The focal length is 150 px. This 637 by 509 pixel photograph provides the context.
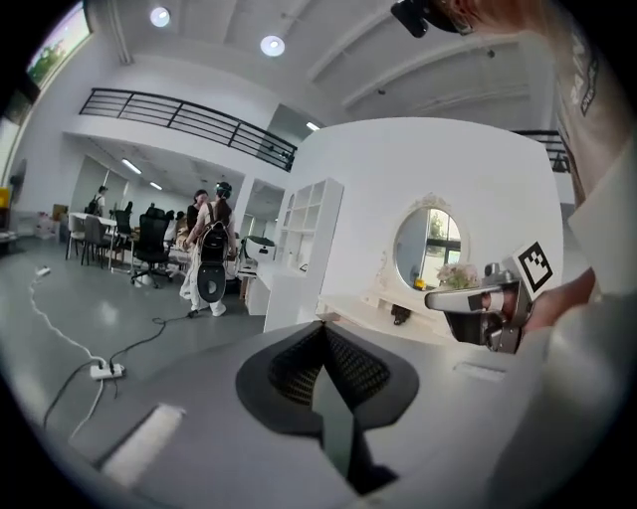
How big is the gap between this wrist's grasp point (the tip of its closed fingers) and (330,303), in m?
0.842

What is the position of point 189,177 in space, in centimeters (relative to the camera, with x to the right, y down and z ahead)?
(-339.5, -197.6, 295.8)

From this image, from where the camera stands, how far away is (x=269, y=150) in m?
3.049

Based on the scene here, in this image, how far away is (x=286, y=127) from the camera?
3620 mm

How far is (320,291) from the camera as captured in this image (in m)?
1.653

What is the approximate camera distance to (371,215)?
129.6 cm

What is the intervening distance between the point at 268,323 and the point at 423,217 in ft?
5.288

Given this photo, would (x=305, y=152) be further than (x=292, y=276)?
Yes

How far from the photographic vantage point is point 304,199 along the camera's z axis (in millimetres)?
2010

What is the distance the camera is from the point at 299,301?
1.525m

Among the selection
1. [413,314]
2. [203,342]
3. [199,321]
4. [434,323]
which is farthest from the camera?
[199,321]

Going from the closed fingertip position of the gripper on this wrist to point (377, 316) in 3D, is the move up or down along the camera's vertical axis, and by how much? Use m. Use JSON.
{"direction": "down", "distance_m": 0.322}

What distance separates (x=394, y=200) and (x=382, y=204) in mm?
114

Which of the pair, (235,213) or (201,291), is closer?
(201,291)

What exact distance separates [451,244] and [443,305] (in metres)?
0.912

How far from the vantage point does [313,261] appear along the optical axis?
1.559 metres

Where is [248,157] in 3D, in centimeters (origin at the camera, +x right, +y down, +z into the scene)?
(-151.2, -202.8, 270.7)

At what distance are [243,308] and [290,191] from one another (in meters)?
2.389

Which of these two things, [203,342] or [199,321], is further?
[199,321]

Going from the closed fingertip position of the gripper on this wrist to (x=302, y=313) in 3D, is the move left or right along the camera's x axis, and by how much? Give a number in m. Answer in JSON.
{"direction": "left", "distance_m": 0.200}

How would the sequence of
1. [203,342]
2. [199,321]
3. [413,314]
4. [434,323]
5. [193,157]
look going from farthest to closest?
1. [193,157]
2. [199,321]
3. [203,342]
4. [413,314]
5. [434,323]

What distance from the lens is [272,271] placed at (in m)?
1.471

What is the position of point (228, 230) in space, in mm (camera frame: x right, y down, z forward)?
(-1001, -250, 1496)

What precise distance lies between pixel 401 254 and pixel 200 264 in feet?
6.020

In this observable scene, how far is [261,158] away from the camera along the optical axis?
2.969m

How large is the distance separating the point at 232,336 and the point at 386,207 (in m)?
1.871

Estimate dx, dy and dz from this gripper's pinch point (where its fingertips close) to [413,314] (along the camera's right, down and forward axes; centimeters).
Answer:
(58.7, 34.0, 71.6)
